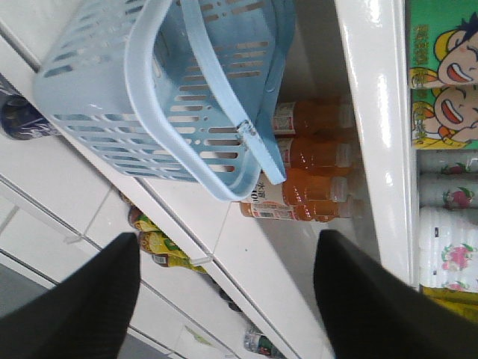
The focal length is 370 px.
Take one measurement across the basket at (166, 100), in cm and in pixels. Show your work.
True size ≈ 24.8 cm
Edge pixels: (36, 100), (275, 100)
Size in pixels = 275 - 36 = 239 px
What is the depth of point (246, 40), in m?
0.479
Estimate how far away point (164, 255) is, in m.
0.879
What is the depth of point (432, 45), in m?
0.252
